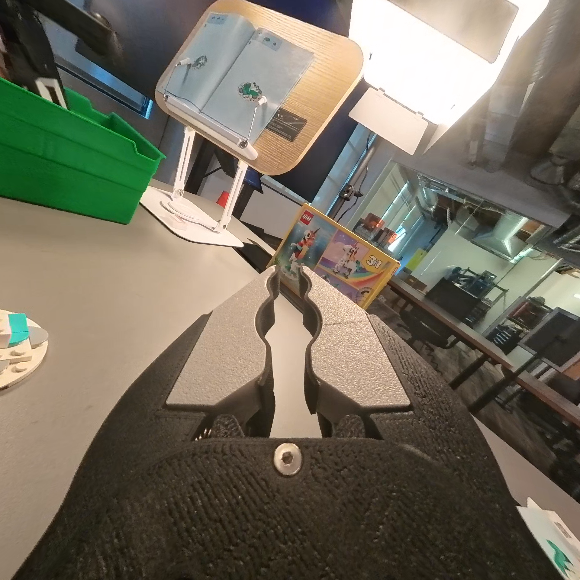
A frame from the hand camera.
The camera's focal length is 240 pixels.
distance from camera to the grey table at pixel (94, 298)? [millimeters] Use a full sentence.
Answer:
The camera sees the grey table at pixel (94, 298) at a depth of 192 mm.
If you measured straight from the partly built model at pixel (15, 345) to the spot at (349, 325) with a ruler, what would you get? [millimeters] Use a full sentence.
Answer:
The actual distance between the partly built model at pixel (15, 345) and the spot at (349, 325) is close to 173 mm.
i need the depth for the open instruction booklet at pixel (235, 81)
[millimeters] Use a full sentence.
Answer:
The open instruction booklet at pixel (235, 81) lies at roughly 407 mm from the camera.
